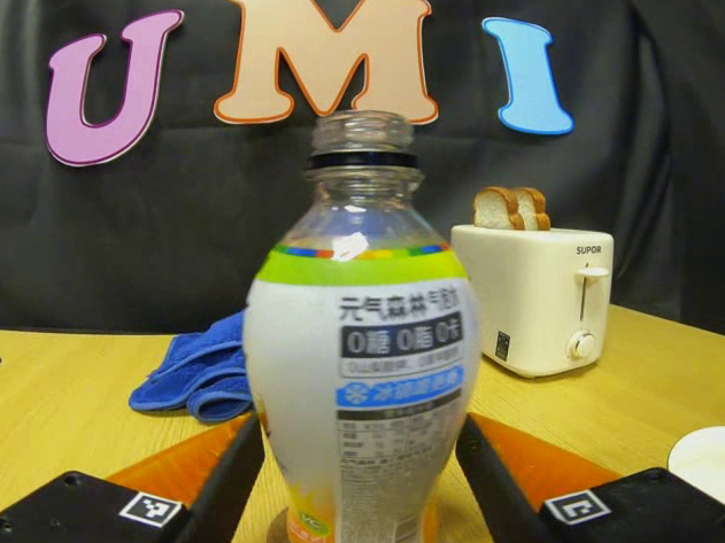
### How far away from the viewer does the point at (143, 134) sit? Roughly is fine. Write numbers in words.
Fifty-one centimetres

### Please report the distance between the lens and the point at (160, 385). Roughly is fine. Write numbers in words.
Thirty centimetres

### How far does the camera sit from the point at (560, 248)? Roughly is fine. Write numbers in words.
Thirty-four centimetres

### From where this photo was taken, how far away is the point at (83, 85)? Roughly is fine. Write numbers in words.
Forty-six centimetres

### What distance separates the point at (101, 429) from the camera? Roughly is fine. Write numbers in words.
Twenty-three centimetres

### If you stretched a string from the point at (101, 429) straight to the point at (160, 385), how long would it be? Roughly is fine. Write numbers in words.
Eight centimetres

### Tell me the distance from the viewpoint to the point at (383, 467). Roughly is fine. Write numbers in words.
Nine centimetres

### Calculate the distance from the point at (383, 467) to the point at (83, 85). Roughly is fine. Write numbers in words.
Eighty centimetres

